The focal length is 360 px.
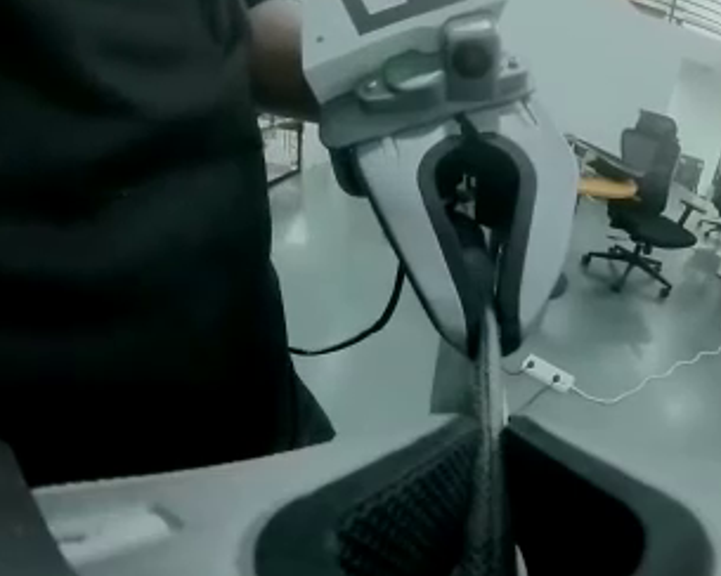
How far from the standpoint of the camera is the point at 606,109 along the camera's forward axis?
2.660m

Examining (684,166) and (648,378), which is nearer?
(648,378)

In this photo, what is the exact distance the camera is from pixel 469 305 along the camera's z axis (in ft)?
0.449

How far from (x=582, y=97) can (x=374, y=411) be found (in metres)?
3.444

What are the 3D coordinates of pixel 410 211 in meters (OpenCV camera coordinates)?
(0.020, -0.032, 0.148)

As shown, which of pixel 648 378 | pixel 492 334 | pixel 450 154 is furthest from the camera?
pixel 648 378

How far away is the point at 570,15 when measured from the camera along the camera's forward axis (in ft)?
7.542

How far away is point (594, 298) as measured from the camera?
1.551 metres

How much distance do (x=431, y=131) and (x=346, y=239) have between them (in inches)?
79.02

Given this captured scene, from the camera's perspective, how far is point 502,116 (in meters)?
0.144

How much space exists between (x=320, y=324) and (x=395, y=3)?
1439 mm

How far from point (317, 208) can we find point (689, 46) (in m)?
5.102

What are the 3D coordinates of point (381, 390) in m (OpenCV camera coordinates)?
(0.062, 0.348, 1.226)

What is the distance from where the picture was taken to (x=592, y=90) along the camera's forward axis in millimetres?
2611

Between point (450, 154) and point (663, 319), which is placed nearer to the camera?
point (450, 154)

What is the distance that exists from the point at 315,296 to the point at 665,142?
215.9 cm

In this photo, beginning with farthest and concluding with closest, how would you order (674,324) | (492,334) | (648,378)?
(674,324)
(648,378)
(492,334)

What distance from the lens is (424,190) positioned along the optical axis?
14.9cm

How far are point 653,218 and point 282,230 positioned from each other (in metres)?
2.253

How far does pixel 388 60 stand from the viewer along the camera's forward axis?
0.148 metres

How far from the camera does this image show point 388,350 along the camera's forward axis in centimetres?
137.9

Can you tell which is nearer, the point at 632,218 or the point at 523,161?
the point at 523,161

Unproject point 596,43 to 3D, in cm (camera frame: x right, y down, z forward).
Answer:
(211.0, -237.9, 235.2)
